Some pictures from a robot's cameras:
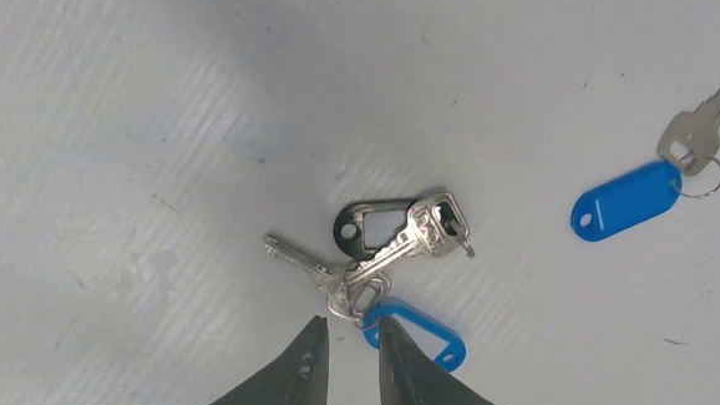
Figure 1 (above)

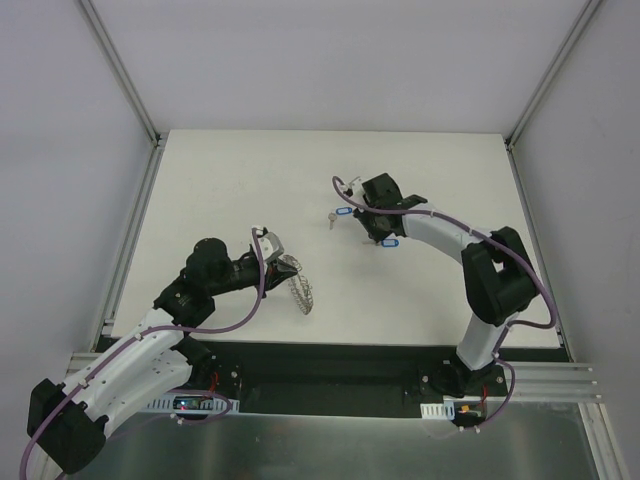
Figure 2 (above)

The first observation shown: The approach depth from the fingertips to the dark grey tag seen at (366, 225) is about 48mm.
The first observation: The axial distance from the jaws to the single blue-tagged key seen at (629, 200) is 66mm.
